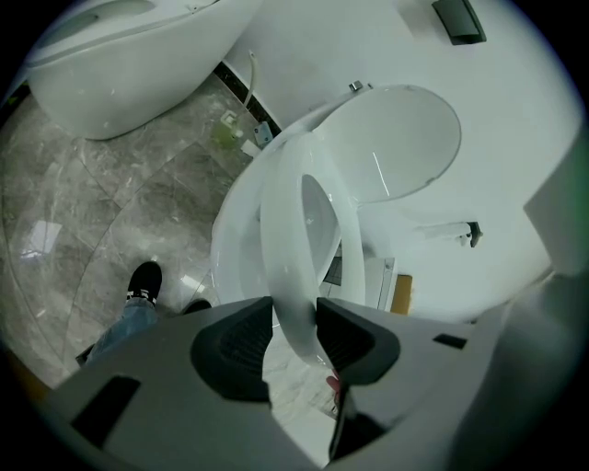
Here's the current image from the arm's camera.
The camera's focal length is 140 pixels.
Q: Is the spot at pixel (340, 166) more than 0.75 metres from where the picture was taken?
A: No
